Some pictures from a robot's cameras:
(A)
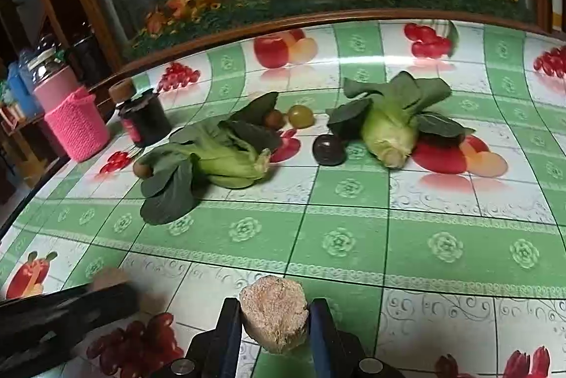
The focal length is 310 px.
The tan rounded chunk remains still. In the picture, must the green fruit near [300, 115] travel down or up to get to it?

Down.

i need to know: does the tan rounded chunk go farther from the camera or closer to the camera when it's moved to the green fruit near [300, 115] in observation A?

Farther.

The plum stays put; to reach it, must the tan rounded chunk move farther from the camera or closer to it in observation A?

Farther.

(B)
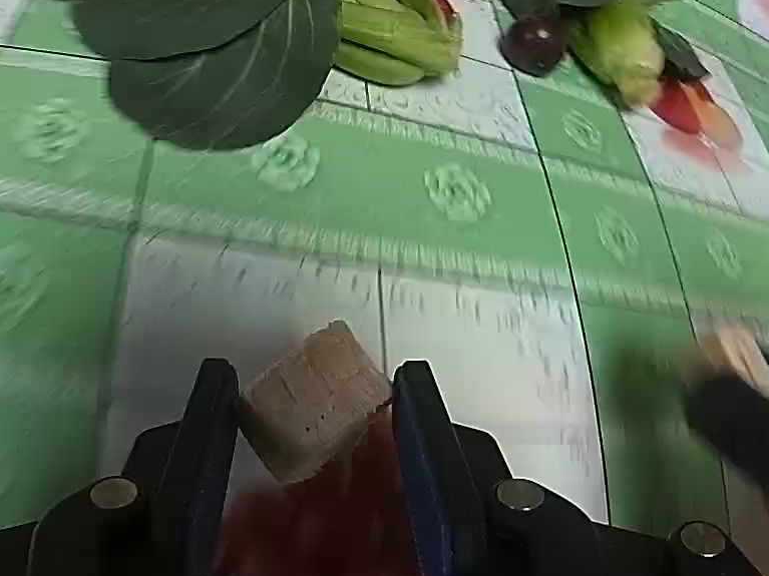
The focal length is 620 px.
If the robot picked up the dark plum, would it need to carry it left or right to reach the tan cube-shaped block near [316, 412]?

Left.

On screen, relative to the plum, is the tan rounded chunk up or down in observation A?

Down.

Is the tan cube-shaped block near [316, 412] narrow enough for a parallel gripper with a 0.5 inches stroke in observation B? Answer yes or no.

No.

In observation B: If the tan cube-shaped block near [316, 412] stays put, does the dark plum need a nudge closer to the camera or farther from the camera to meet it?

Closer.

